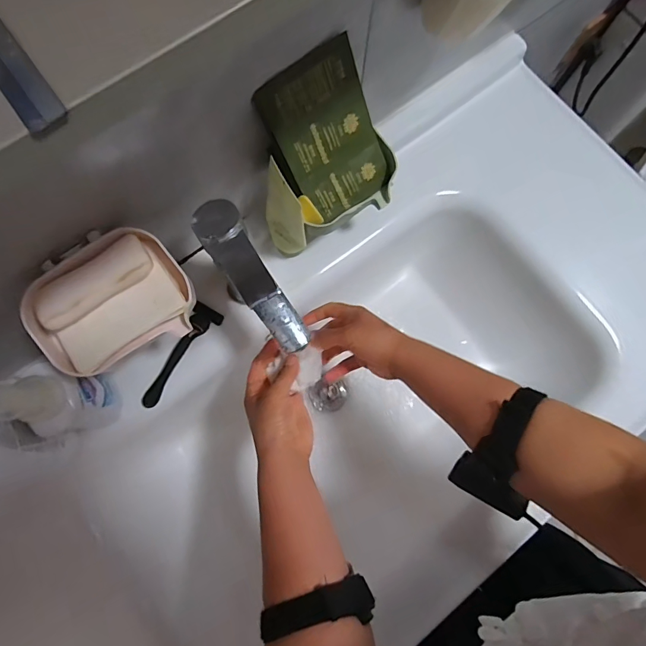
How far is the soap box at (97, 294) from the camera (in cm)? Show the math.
Edge pixels: (38, 347), (177, 263)
Physical span parallel to the image plane ≈ 14.3 cm
Span in the image = √((177 - 38)² + (347 - 263)²) = 162 px
Focal length ≈ 400 px
Depth = focal length × physical span / span in the image = 400 × 14.3 / 162 = 35.3 cm
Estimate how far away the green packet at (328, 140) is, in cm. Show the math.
Edge pixels: (296, 60), (352, 207)
Physical span parallel to the image plane ≈ 15.5 cm
Span in the image = √((352 - 296)² + (207 - 60)²) = 157 px
Depth = focal length × physical span / span in the image = 400 × 15.5 / 157 = 39.5 cm
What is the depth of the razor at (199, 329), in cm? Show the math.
Edge pixels: (208, 306), (149, 408)
Physical span parallel to the image plane ≈ 14.3 cm
Span in the image = √((208 - 149)² + (408 - 306)²) = 118 px
Depth = focal length × physical span / span in the image = 400 × 14.3 / 118 = 48.5 cm
